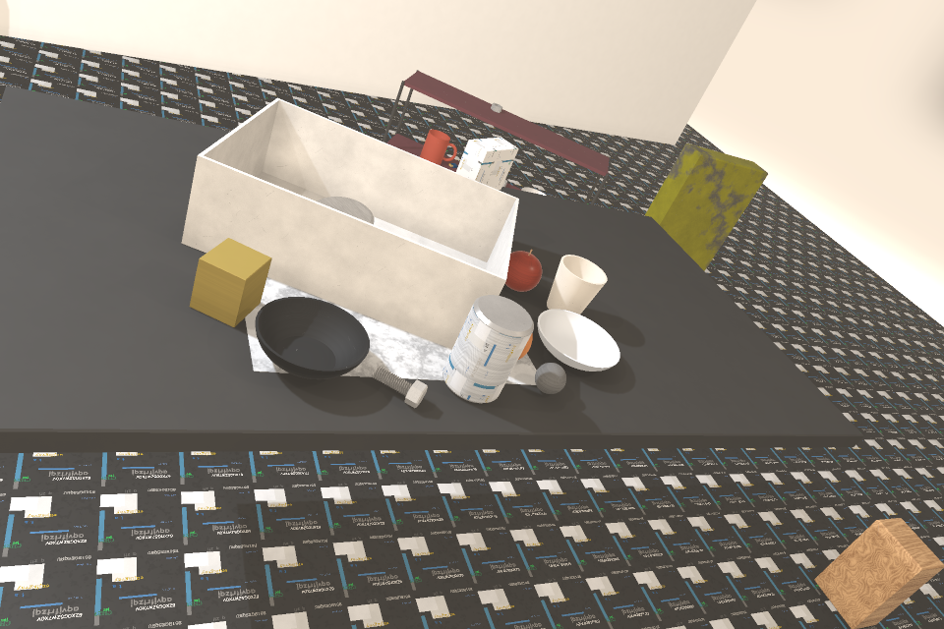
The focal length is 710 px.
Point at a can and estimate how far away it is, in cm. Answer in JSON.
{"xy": [487, 348], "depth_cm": 78.2}
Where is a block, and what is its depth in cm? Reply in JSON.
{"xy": [229, 281], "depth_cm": 74.9}
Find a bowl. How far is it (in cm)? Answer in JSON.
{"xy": [577, 340], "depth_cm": 102.6}
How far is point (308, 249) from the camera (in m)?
0.849
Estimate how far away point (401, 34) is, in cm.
389.6
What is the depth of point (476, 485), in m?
1.885
